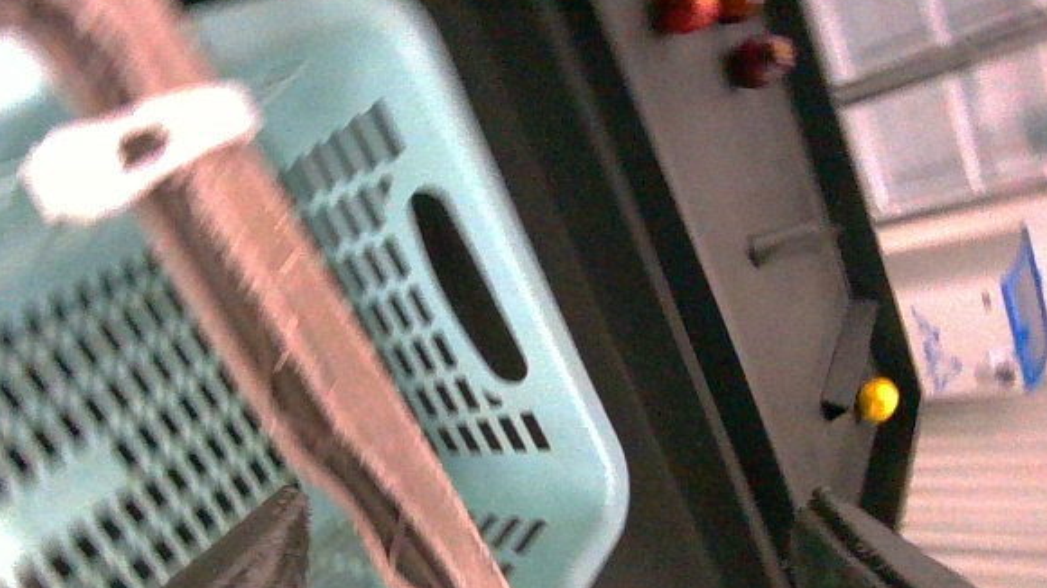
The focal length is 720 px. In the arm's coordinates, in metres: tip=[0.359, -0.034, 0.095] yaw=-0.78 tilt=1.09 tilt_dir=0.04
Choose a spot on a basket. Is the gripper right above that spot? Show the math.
Basket: pixel (506, 441)
Spot straight below the gripper: (435, 505)
Error right in the image: about 0.247 m
Error up in the image: about 0.030 m
Image right, in the arm's axes = (cos(yaw), sin(yaw)) = (cos(-0.78), sin(-0.78)) = (0.711, -0.703)
Image up, in the arm's axes = (-sin(yaw), cos(yaw)) = (0.703, 0.711)
Move = error right * image right + error up * image up = 0.247 * (0.711, -0.703) + 0.030 * (0.703, 0.711) = (0.197, -0.152) m
Goal = tip + move = (0.359, -0.034) + (0.197, -0.152) = (0.556, -0.186) m
Distance to move = sqrt(0.197^2 + (-0.152)^2) = 0.249 m
Lined up (within 0.02 m)? 0.249 >= 0.02, so no
